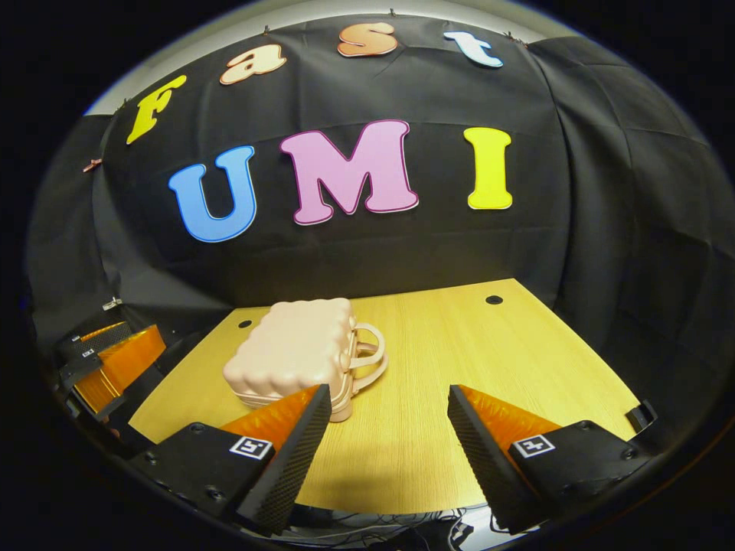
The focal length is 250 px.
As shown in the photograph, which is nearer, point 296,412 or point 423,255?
point 296,412

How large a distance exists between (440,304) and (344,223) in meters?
0.402

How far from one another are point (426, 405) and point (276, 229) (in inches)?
25.51

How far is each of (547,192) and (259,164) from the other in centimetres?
93.3

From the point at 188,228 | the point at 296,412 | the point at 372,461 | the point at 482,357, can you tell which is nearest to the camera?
the point at 296,412

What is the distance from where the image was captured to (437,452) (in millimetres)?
276

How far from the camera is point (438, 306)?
2.363ft

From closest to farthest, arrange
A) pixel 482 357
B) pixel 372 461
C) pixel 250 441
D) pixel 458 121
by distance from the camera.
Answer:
1. pixel 250 441
2. pixel 372 461
3. pixel 482 357
4. pixel 458 121

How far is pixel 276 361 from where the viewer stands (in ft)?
1.237

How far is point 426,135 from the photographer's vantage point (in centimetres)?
57.4

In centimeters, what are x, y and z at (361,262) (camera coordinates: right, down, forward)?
(-1.8, -4.8, 76.8)

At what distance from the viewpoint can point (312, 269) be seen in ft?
2.572

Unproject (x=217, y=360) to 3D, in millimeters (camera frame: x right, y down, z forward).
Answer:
(-466, 289, 610)

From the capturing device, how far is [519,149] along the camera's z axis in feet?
1.905

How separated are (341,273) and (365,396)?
1.515ft

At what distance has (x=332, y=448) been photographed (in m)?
0.315

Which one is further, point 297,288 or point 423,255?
point 297,288

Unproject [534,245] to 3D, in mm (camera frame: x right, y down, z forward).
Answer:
(593, -129, 732)

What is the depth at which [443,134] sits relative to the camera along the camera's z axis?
57.2 cm

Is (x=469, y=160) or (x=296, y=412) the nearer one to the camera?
(x=296, y=412)

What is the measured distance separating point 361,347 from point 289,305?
0.212 m

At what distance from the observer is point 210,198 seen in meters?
0.617

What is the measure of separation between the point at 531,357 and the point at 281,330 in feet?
1.797
